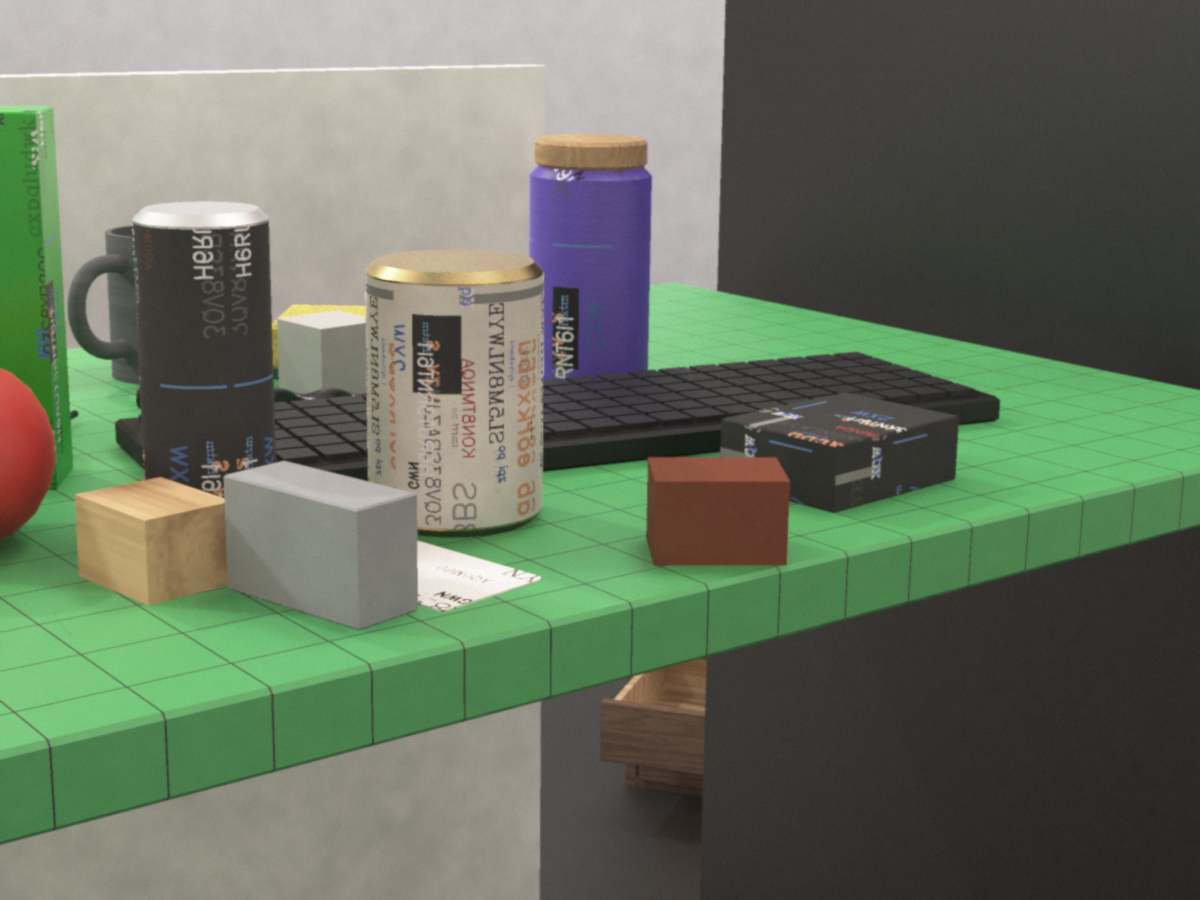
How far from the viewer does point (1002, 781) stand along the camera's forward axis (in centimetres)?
132.0

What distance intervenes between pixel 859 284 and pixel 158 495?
29.55 inches

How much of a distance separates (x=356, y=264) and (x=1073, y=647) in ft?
2.037

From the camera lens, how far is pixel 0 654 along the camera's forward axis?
640 millimetres

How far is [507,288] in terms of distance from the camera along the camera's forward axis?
0.760 m

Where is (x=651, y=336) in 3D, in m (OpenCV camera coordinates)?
(0.033, -0.073, 1.226)

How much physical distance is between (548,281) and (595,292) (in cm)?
2.8

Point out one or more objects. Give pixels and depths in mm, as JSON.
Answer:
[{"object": "box", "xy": [322, 543], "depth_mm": 671}, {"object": "jar", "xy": [592, 251], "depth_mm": 1029}]

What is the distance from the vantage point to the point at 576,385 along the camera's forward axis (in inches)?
39.14

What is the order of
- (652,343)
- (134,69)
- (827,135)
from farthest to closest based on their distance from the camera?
(134,69) > (827,135) > (652,343)

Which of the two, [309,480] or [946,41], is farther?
[946,41]

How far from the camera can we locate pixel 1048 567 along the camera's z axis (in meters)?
1.261

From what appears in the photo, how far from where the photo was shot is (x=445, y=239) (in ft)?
5.031

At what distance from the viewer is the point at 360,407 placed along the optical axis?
93.7 cm

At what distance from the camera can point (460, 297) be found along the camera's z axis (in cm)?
75.3

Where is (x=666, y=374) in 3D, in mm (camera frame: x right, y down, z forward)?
(36, -41, 1025)

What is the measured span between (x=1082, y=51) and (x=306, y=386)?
530 mm
